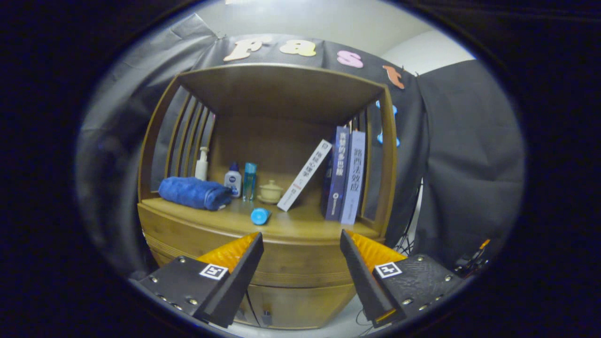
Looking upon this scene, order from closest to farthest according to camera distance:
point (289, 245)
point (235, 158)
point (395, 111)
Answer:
point (289, 245)
point (235, 158)
point (395, 111)

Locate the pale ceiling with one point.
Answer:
(328,23)

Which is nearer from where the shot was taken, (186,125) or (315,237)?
(315,237)

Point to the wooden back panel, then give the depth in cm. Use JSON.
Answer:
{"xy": [277, 145], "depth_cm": 58.7}

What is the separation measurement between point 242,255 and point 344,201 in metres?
0.278

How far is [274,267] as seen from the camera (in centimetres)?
21.2

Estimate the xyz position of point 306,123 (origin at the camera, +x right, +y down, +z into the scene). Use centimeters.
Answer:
(1.0, -24.3, 60.0)

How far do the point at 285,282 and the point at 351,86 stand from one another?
499 mm

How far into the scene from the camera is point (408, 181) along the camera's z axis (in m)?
0.727

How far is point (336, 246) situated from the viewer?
22.6cm

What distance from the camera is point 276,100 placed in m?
0.417

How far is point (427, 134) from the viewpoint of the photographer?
770mm

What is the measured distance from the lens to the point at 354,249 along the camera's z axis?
10.6 cm

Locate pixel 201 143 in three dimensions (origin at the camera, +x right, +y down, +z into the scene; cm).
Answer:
(-39.5, -13.9, 48.9)

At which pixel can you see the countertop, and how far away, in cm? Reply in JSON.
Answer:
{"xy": [300, 225], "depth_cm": 29.8}

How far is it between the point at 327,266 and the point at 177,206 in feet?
1.136

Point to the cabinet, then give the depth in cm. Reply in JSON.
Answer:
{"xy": [300, 281], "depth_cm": 21.7}

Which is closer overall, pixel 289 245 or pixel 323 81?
pixel 289 245

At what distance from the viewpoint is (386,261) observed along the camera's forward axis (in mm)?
80

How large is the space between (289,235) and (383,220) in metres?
0.180

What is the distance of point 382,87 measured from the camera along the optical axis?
27.3 cm
